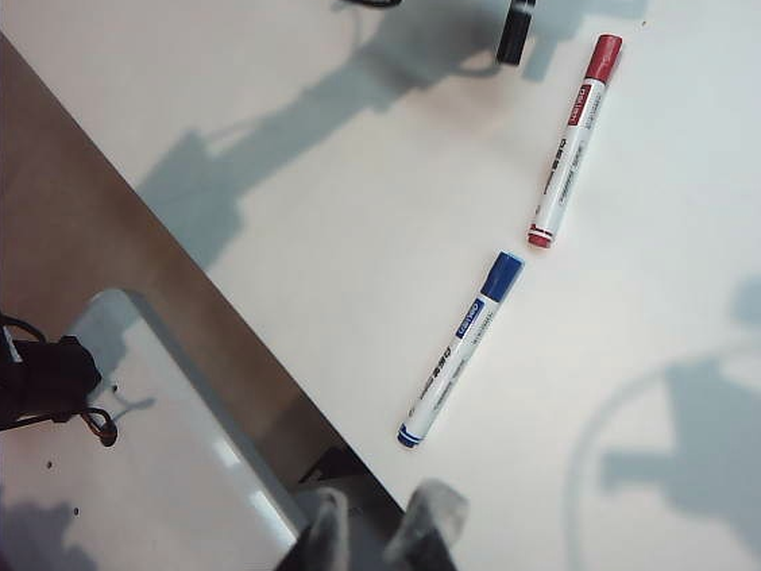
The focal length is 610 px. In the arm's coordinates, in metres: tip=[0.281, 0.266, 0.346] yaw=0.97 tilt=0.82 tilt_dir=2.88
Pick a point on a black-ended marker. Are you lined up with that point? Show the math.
Black-ended marker: pixel (522, 2)
Going straight down, the gripper lands at: (597, 419)
Gap right in the image: about -0.027 m
Gap up in the image: about 0.247 m
Image right, in the arm's axes = (cos(yaw), sin(yaw)) = (cos(0.97), sin(0.97)) = (0.565, 0.825)
Image up, in the arm's axes = (-sin(yaw), cos(yaw)) = (-0.825, 0.565)
Move = gap right * image right + gap up * image up = -0.027 * (0.565, 0.825) + 0.247 * (-0.825, 0.565) = (-0.219, 0.117) m
Target = tip + move = (0.281, 0.266) + (-0.219, 0.117) = (0.062, 0.383) m
Length of the move = sqrt((-0.219)^2 + 0.117^2) = 0.248 m
Lined up (within 0.02 m)? 0.248 >= 0.02, so no
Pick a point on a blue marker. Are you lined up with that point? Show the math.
Blue marker: pixel (479, 313)
Going straight down, the gripper lands at: (597, 419)
Gap right in the image: about -0.071 m
Gap up in the image: about 0.064 m
Image right, in the arm's axes = (cos(yaw), sin(yaw)) = (cos(0.97), sin(0.97)) = (0.565, 0.825)
Image up, in the arm's axes = (-sin(yaw), cos(yaw)) = (-0.825, 0.565)
Move = gap right * image right + gap up * image up = -0.071 * (0.565, 0.825) + 0.064 * (-0.825, 0.565) = (-0.093, -0.022) m
Target = tip + move = (0.281, 0.266) + (-0.093, -0.022) = (0.188, 0.244) m
Length of the move = sqrt((-0.093)^2 + (-0.022)^2) = 0.096 m
Lined up (within 0.02 m)? 0.096 >= 0.02, so no
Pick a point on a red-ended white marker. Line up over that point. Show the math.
Red-ended white marker: pixel (567, 164)
Going straight down, the gripper lands at: (597, 419)
Gap right in the image: about -0.010 m
Gap up in the image: about 0.160 m
Image right, in the arm's axes = (cos(yaw), sin(yaw)) = (cos(0.97), sin(0.97)) = (0.565, 0.825)
Image up, in the arm's axes = (-sin(yaw), cos(yaw)) = (-0.825, 0.565)
Move = gap right * image right + gap up * image up = -0.010 * (0.565, 0.825) + 0.160 * (-0.825, 0.565) = (-0.138, 0.082) m
Target = tip + move = (0.281, 0.266) + (-0.138, 0.082) = (0.143, 0.348) m
Length of the move = sqrt((-0.138)^2 + 0.082^2) = 0.161 m
Lined up before moving (within 0.02 m)? 0.161 >= 0.02, so no
